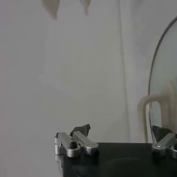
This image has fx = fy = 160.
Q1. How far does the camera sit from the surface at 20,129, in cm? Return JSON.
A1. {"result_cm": 61.9}

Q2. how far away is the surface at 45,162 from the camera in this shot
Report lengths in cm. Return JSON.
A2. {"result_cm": 61.7}

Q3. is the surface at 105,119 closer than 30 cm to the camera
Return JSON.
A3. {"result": false}

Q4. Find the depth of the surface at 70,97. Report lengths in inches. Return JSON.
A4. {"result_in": 23.7}

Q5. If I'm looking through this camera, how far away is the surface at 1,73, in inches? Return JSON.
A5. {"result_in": 24.3}

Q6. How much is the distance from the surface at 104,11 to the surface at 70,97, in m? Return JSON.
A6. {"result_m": 0.341}

